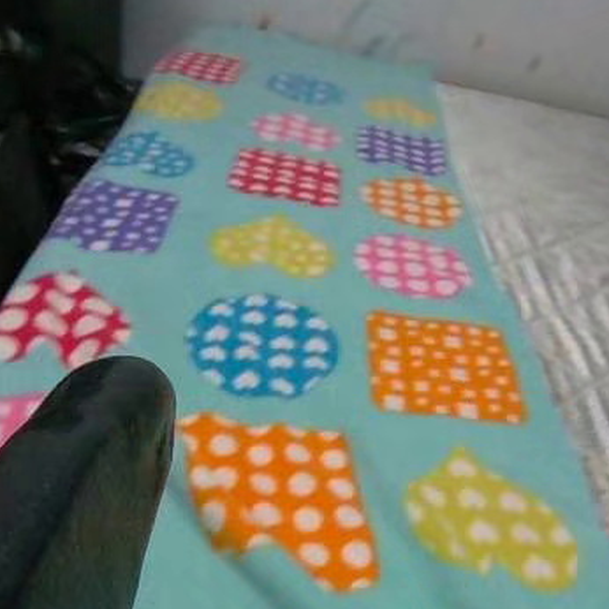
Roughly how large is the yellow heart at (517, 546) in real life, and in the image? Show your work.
True size: about 12.3 cm
Opposite edges: (417, 480), (572, 583)
Size in pixels = sqrt((572 - 417)^2 + (583 - 480)^2) = 186 px
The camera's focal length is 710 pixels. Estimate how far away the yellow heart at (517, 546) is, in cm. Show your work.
Distance from the camera = focal length * true size / size in pixels = 710 * 12.3 / 186 = 47.0 cm
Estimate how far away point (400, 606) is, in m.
0.417
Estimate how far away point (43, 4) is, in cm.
96.3
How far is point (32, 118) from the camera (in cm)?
92.3
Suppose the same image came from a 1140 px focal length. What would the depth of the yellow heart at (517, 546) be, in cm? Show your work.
Distance from the camera = focal length * true size / size in pixels = 1140 * 12.3 / 186 = 75.4 cm
